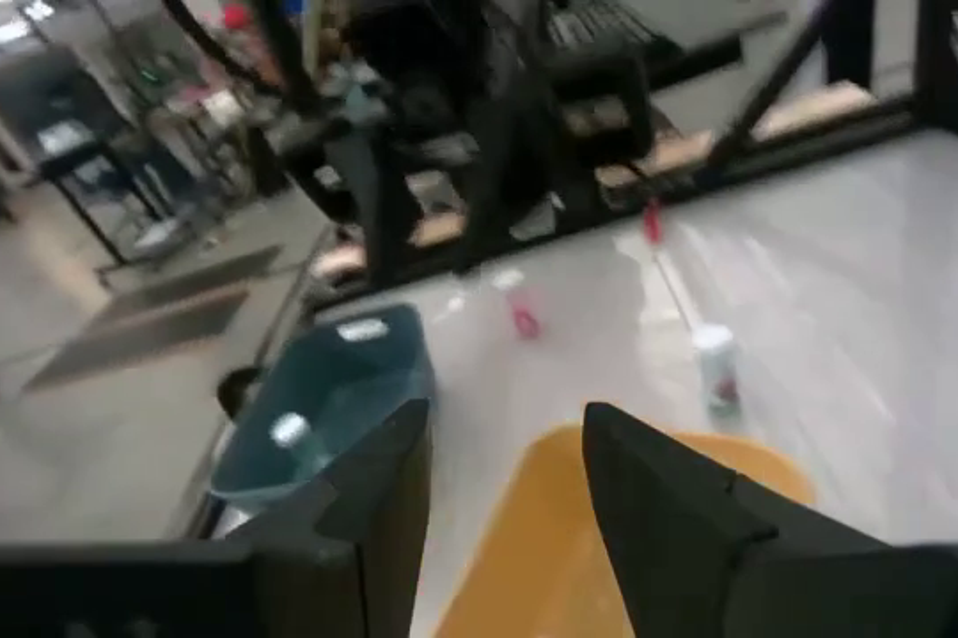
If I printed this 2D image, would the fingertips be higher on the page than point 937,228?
No.
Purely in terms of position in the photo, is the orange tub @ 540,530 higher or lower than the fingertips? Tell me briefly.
In the photo, the orange tub @ 540,530 appears lower than the fingertips.
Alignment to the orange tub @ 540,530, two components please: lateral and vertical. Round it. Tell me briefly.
Just 4 cm to the right and 17 cm down.
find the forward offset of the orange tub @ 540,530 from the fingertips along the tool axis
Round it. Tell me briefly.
Roughly 17 cm.
